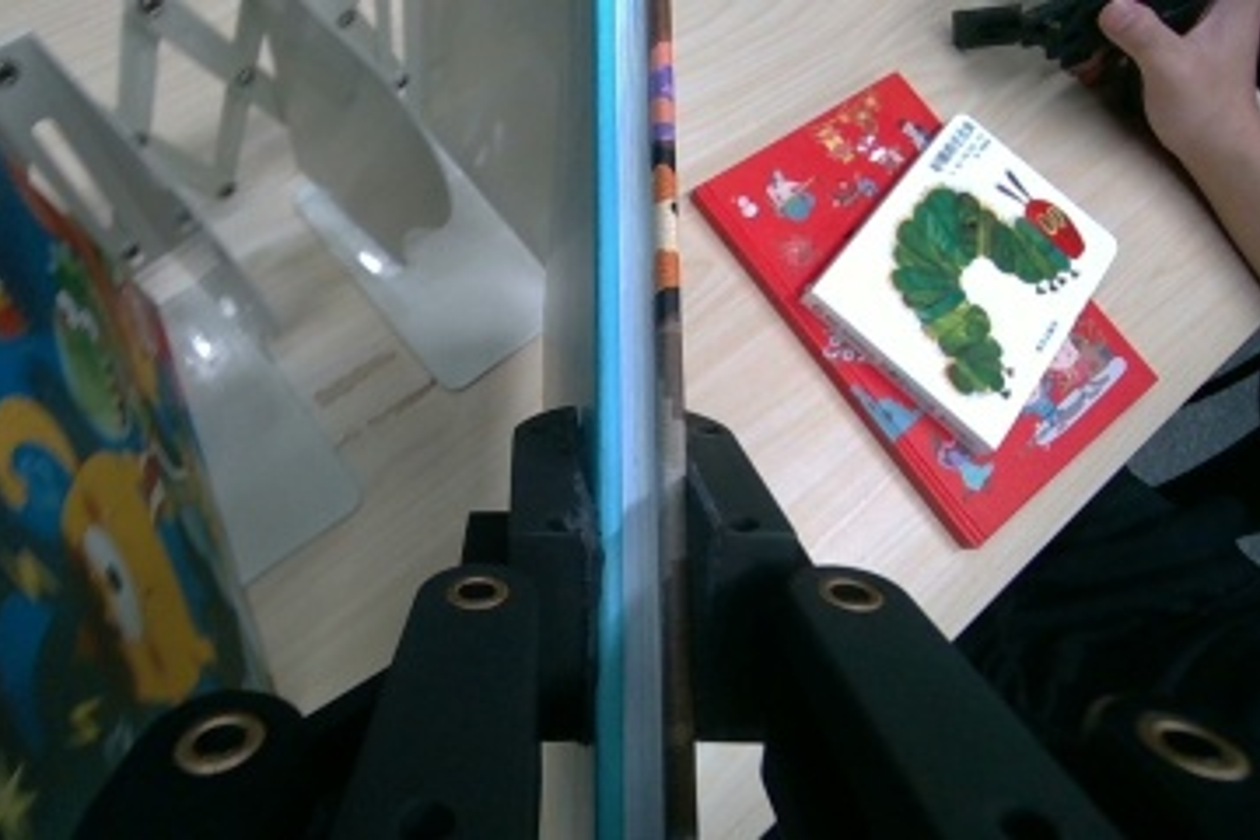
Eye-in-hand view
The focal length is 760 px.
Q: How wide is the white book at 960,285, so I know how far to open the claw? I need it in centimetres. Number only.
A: 12.4
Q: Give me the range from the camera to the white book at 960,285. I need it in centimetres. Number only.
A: 42.2
